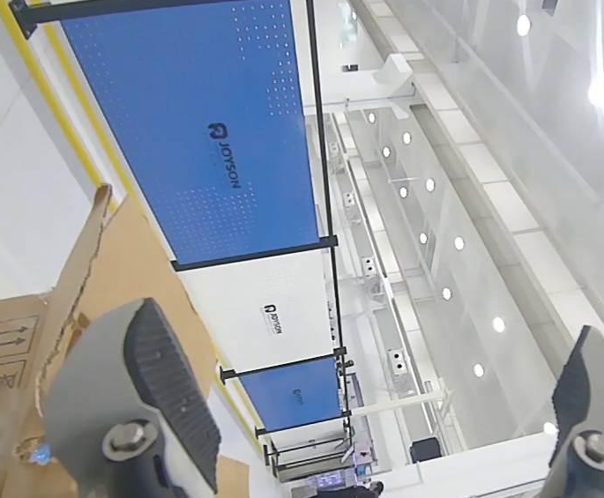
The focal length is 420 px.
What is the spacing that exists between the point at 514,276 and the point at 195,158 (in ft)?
18.010

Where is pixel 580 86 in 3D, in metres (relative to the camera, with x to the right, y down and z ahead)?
(3.500, -2.103, 5.098)

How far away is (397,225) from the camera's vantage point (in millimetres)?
8233

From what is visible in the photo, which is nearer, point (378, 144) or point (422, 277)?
point (422, 277)

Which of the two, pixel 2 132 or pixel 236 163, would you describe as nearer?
pixel 2 132

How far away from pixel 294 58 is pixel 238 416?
3.176m

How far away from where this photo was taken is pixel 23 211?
1670 millimetres

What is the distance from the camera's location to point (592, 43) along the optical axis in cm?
484.4

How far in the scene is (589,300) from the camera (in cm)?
522.4

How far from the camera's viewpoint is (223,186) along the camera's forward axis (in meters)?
2.469

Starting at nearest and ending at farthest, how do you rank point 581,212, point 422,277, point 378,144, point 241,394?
1. point 241,394
2. point 581,212
3. point 422,277
4. point 378,144

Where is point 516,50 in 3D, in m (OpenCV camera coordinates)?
(3.117, -2.942, 6.129)

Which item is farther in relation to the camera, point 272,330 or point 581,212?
point 581,212

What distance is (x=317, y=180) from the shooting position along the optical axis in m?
2.528

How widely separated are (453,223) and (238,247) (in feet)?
18.344

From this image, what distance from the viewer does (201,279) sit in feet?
9.626

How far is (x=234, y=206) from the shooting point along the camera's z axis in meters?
2.563

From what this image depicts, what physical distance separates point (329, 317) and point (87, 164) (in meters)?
1.879

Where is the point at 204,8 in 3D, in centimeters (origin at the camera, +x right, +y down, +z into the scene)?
(-39.4, -97.7, 192.1)

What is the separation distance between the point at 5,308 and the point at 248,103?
1987 mm

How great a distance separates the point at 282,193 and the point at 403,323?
5.410m

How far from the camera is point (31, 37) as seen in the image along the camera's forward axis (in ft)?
6.207

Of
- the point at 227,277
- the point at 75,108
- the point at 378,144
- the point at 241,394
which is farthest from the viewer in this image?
the point at 378,144
